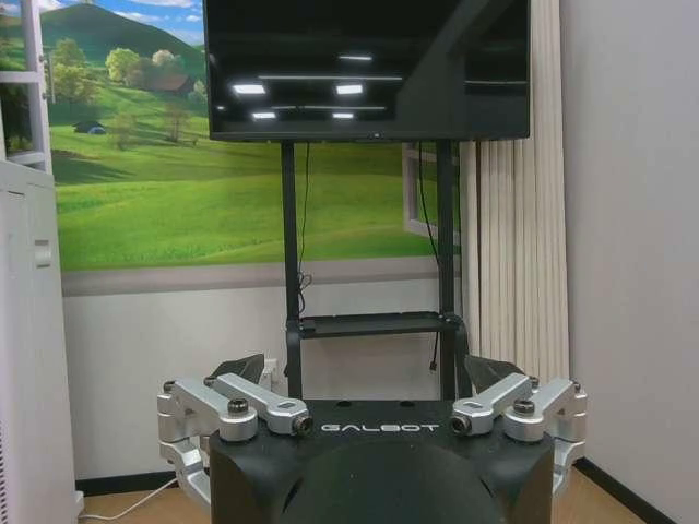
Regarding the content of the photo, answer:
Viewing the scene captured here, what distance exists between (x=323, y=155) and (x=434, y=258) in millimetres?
538

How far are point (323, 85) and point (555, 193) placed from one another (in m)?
0.855

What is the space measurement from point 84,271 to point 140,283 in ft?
0.580

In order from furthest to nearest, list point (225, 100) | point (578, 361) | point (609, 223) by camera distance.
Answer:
1. point (578, 361)
2. point (609, 223)
3. point (225, 100)

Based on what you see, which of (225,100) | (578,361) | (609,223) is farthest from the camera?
(578,361)

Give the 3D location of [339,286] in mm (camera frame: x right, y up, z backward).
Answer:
(-23, -71, -1512)

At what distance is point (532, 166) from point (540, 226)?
205 mm

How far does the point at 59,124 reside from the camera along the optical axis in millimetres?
1339

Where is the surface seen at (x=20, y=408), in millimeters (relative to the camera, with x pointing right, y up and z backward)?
(-754, -329, -979)

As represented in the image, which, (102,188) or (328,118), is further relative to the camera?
(102,188)

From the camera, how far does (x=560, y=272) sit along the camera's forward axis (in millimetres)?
1468

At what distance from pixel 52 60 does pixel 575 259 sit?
6.008 feet

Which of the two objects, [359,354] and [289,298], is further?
[359,354]

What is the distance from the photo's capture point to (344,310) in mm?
1522

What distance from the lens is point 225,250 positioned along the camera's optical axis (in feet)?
4.738

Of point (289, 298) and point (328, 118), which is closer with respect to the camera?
point (328, 118)

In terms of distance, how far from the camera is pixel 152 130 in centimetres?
138.2

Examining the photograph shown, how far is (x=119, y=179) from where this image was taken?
137.7 cm

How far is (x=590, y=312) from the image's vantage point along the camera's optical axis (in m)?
1.424

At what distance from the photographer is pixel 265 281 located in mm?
1472

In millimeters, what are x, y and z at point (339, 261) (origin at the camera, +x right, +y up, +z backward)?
(-23, 18, -1505)

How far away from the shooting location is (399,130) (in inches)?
49.27

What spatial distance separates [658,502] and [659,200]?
2.821ft
